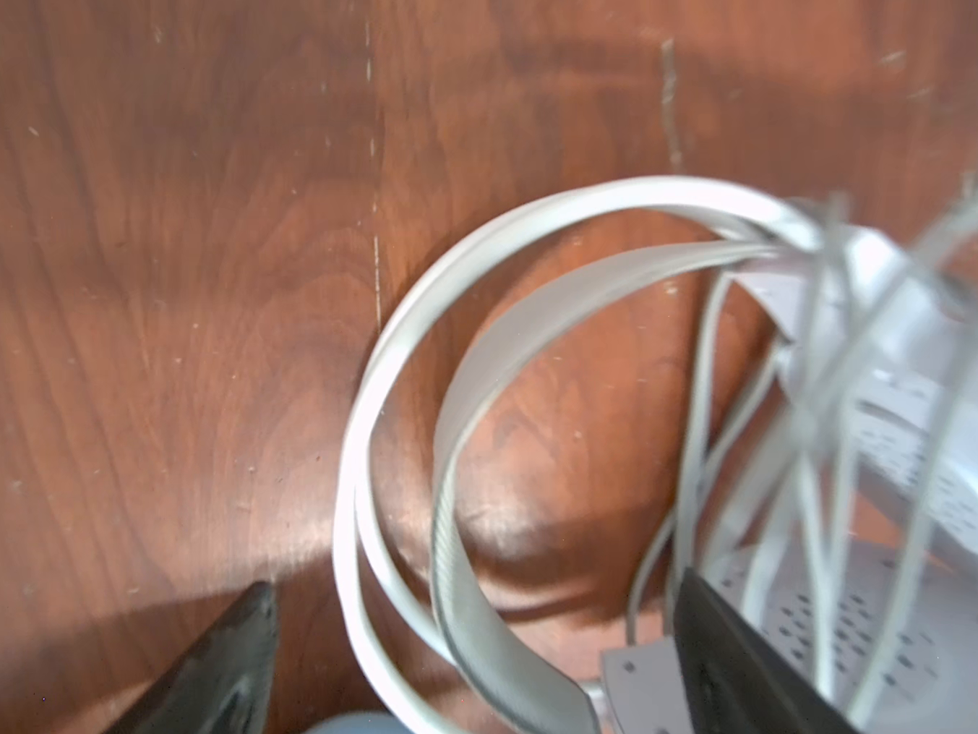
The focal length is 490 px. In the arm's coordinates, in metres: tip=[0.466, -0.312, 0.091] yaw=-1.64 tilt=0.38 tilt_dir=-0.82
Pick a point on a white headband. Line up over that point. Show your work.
White headband: at (397, 353)
Where the gripper would land: (416, 446)
Offset right in the picture ~ -0.007 m
Offset up in the picture ~ 0.034 m
Picture right, in the arm's axes = (cos(yaw), sin(yaw)) = (cos(-1.64), sin(-1.64)) = (-0.069, -0.998)
Picture up, in the arm's axes = (-sin(yaw), cos(yaw)) = (0.998, -0.069)
Move = offset right * picture right + offset up * picture up = -0.007 * (-0.069, -0.998) + 0.034 * (0.998, -0.069) = (0.034, 0.005) m
Goal = tip + move = (0.466, -0.312) + (0.034, 0.005) = (0.500, -0.307) m
Distance to move = sqrt(0.034**2 + 0.005**2) = 0.034 m
Lined up already (within 0.02 m)? 0.034 >= 0.02, so no
